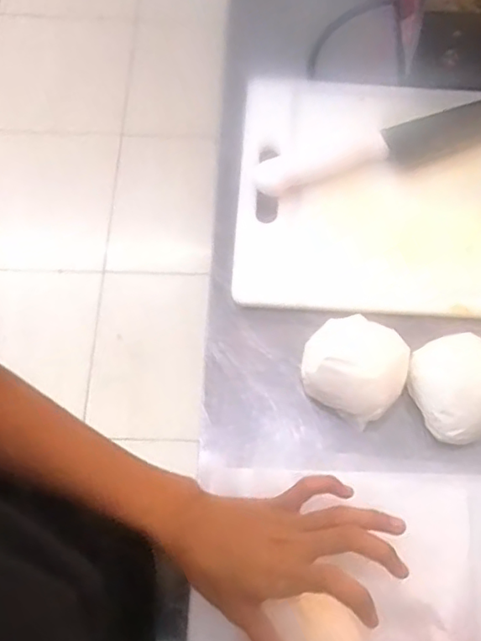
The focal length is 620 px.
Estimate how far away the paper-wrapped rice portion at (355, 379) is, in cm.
51.5
